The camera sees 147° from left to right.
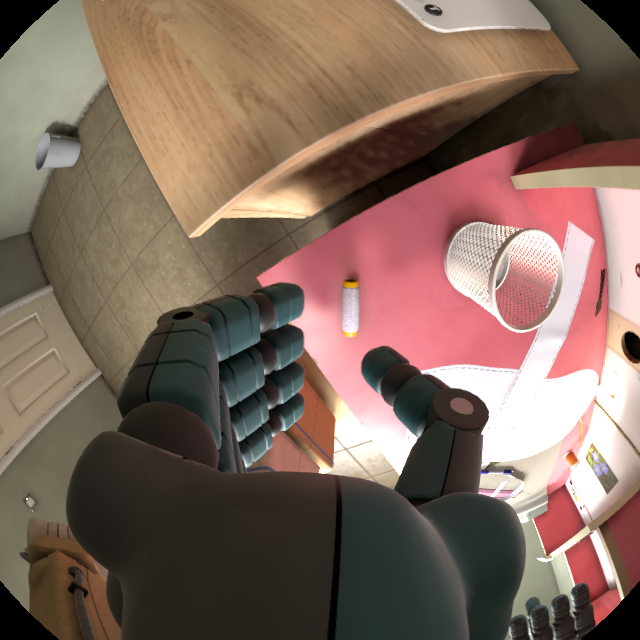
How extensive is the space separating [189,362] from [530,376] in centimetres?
42.1

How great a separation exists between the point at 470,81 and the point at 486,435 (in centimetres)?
48.4

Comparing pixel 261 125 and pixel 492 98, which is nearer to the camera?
pixel 261 125

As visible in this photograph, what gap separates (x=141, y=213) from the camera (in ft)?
3.082

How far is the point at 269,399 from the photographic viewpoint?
0.482ft

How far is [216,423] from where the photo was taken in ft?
0.201

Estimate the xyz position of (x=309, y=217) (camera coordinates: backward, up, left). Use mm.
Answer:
(-913, 399, 41)

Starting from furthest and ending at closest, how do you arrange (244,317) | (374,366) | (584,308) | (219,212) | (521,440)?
1. (521,440)
2. (584,308)
3. (219,212)
4. (374,366)
5. (244,317)

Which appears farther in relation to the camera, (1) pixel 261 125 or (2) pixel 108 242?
(2) pixel 108 242

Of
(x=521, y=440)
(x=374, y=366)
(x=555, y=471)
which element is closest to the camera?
(x=374, y=366)

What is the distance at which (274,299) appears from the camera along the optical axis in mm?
132

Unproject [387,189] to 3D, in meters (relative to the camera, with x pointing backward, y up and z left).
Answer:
(-0.841, 0.501, -0.259)

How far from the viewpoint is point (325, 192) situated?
1.735 ft

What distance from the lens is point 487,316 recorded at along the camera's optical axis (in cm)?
25.0

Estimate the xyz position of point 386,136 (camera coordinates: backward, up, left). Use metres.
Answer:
(-0.278, 0.261, -0.095)

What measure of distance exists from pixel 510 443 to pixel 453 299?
34.5cm

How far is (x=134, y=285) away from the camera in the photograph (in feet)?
3.597

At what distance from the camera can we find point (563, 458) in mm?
366

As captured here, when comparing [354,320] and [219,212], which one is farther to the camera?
[354,320]

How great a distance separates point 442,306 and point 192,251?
107.9cm

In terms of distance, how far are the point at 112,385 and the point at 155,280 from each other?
3.826 feet

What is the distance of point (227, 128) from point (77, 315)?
6.752 ft

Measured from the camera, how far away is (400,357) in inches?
5.97
